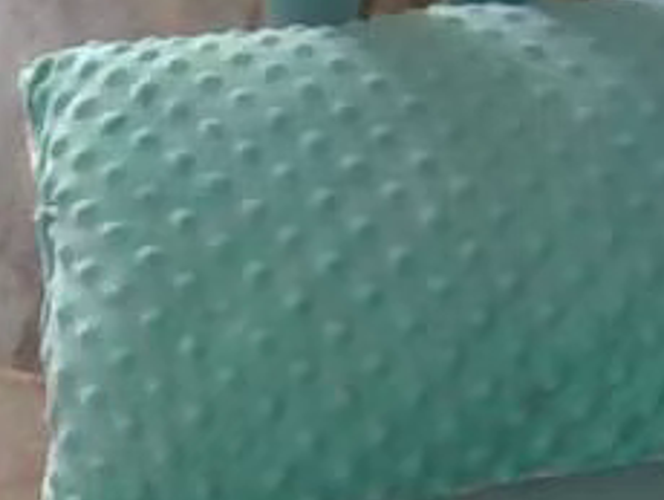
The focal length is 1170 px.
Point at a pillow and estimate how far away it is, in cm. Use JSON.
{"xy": [532, 235], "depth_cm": 46.8}
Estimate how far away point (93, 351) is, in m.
0.474
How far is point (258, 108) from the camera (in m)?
0.498
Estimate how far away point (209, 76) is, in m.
0.511
